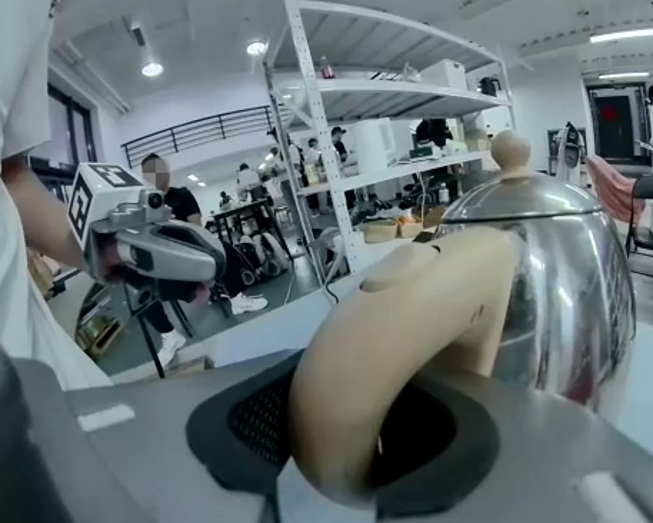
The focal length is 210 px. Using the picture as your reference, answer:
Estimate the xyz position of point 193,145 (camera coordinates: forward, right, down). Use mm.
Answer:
(5455, -4029, -3376)

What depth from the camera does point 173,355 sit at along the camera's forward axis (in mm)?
1321

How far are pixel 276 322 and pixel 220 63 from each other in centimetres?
771.1

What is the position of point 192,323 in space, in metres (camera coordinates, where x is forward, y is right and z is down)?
(1.685, -1.141, 0.535)

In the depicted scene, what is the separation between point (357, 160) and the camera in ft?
3.208

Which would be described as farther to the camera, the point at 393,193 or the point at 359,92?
the point at 393,193

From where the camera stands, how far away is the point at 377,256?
3.312ft

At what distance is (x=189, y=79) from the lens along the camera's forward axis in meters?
4.506

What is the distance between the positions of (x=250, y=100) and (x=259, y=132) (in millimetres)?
1020

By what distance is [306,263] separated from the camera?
2.287m

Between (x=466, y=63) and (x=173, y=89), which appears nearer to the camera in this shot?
(x=466, y=63)

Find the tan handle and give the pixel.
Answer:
(387, 332)

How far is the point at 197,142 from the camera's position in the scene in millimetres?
5476

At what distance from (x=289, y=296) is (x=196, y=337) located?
772mm

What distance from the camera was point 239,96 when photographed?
17.418 ft

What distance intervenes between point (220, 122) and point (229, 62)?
1.851 m

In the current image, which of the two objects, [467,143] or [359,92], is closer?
[359,92]

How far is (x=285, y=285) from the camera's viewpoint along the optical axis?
75.95 inches
